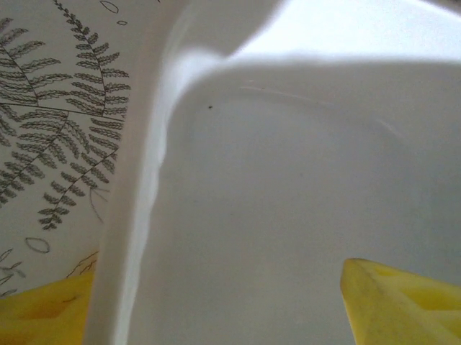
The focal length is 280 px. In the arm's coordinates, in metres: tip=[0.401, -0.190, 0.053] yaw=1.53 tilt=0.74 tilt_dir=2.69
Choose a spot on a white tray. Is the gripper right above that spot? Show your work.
White tray: pixel (288, 179)
Spot straight below the gripper: (211, 264)
Error right in the image ≈ 0.040 m
Error up in the image ≈ 0.041 m
Image right, in the arm's axes = (cos(yaw), sin(yaw)) = (cos(1.53), sin(1.53)) = (0.041, 0.999)
Image up, in the arm's axes = (-sin(yaw), cos(yaw)) = (-0.999, 0.041)
Move = error right · image right + error up · image up = 0.040 · (0.041, 0.999) + 0.041 · (-0.999, 0.041) = (-0.039, 0.042) m
Target = tip + move = (0.401, -0.190) + (-0.039, 0.042) = (0.362, -0.148) m
Distance to move = √((-0.039)² + 0.042²) = 0.057 m
Lined up (within 0.02 m)? 0.057 ≥ 0.02, so no
